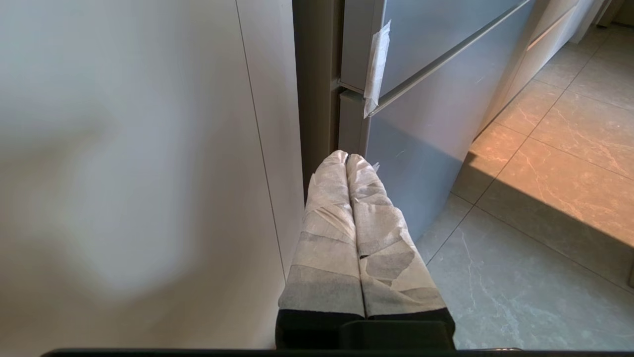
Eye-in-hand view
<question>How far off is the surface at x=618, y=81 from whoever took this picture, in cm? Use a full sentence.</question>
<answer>From where the picture was taken, the surface at x=618, y=81 is about 183.1cm away.</answer>
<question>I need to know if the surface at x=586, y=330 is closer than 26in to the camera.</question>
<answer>No.</answer>
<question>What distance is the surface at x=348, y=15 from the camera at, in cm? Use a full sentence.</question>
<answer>In this image, the depth of the surface at x=348, y=15 is roughly 32.6cm.</answer>
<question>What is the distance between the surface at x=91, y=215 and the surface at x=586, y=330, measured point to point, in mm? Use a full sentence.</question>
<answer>The actual distance between the surface at x=91, y=215 and the surface at x=586, y=330 is close to 1279mm.</answer>
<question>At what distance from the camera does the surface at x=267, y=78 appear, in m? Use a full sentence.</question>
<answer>The camera is separated from the surface at x=267, y=78 by 0.341m.</answer>
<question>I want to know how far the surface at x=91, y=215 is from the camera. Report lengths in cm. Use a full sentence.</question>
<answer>The surface at x=91, y=215 appears at a camera distance of 27.5cm.</answer>
